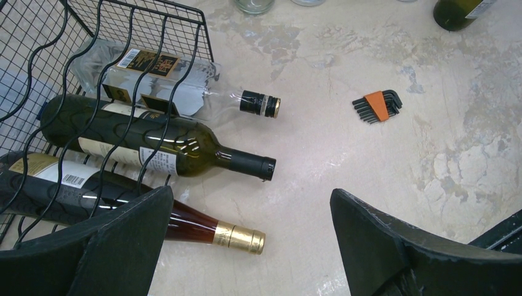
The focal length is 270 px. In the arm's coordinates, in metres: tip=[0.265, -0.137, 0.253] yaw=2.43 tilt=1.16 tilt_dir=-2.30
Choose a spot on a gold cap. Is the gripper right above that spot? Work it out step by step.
Gold cap: pixel (234, 237)
Spot straight below the gripper: (248, 219)
Offset right in the image ~ -0.016 m
Offset up in the image ~ -0.024 m
Image right, in the arm's axes = (cos(yaw), sin(yaw)) = (cos(2.43), sin(2.43)) = (-0.757, 0.653)
Image up, in the arm's axes = (-sin(yaw), cos(yaw)) = (-0.653, -0.757)
Move = offset right * image right + offset up * image up = -0.016 * (-0.757, 0.653) + (-0.024) * (-0.653, -0.757) = (0.028, 0.008) m
Target = tip + move = (0.265, -0.137) + (0.028, 0.008) = (0.293, -0.129) m
Distance to move = sqrt(0.028**2 + 0.008**2) = 0.029 m
Lined up (within 0.02 m)? 0.029 >= 0.02, so no
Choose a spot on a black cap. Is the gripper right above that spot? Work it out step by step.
Black cap: pixel (252, 164)
Spot straight below the gripper: (248, 219)
Offset right in the image ~ 0.003 m
Offset up in the image ~ 0.062 m
Image right, in the arm's axes = (cos(yaw), sin(yaw)) = (cos(2.43), sin(2.43)) = (-0.757, 0.653)
Image up, in the arm's axes = (-sin(yaw), cos(yaw)) = (-0.653, -0.757)
Move = offset right * image right + offset up * image up = 0.003 * (-0.757, 0.653) + 0.062 * (-0.653, -0.757) = (-0.043, -0.045) m
Target = tip + move = (0.265, -0.137) + (-0.043, -0.045) = (0.222, -0.182) m
Distance to move = sqrt((-0.043)**2 + (-0.045)**2) = 0.062 m
Lined up (within 0.02 m)? 0.062 >= 0.02, so no
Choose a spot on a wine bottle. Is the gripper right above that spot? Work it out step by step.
Wine bottle: pixel (191, 152)
Spot straight below the gripper: (248, 219)
Offset right in the image ~ -0.072 m
Offset up in the image ~ 0.073 m
Image right, in the arm's axes = (cos(yaw), sin(yaw)) = (cos(2.43), sin(2.43)) = (-0.757, 0.653)
Image up, in the arm's axes = (-sin(yaw), cos(yaw)) = (-0.653, -0.757)
Move = offset right * image right + offset up * image up = -0.072 * (-0.757, 0.653) + 0.073 * (-0.653, -0.757) = (0.007, -0.102) m
Target = tip + move = (0.265, -0.137) + (0.007, -0.102) = (0.272, -0.239) m
Distance to move = sqrt(0.007**2 + (-0.102)**2) = 0.102 m
Lined up (within 0.02 m)? 0.102 >= 0.02, so no
